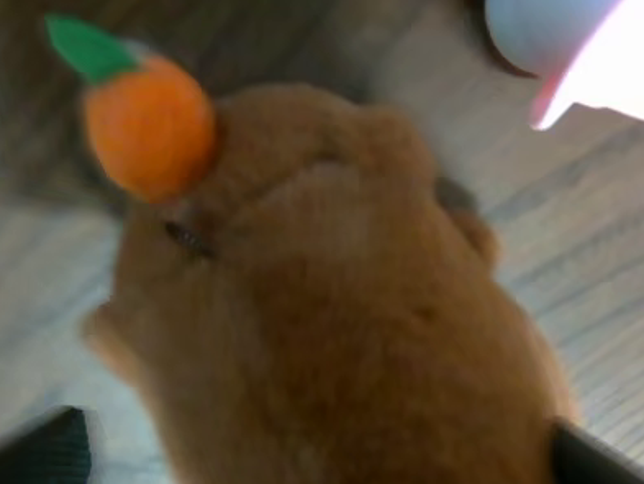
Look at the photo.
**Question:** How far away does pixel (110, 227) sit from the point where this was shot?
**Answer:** The depth of pixel (110, 227) is 5.2 in.

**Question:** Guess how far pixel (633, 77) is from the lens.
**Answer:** Pixel (633, 77) is at a depth of 4.0 in.

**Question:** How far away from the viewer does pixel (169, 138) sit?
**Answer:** Along the camera's viewing axis, pixel (169, 138) is 3.3 in out.

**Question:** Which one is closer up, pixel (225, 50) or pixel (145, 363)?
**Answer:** Of pixel (225, 50) and pixel (145, 363), the camera is closer to pixel (145, 363).

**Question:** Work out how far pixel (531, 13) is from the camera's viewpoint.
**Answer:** The camera sees pixel (531, 13) at a depth of 4.3 in.

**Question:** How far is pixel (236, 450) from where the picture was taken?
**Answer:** Relative to the camera, pixel (236, 450) sits at a depth of 3.0 in.

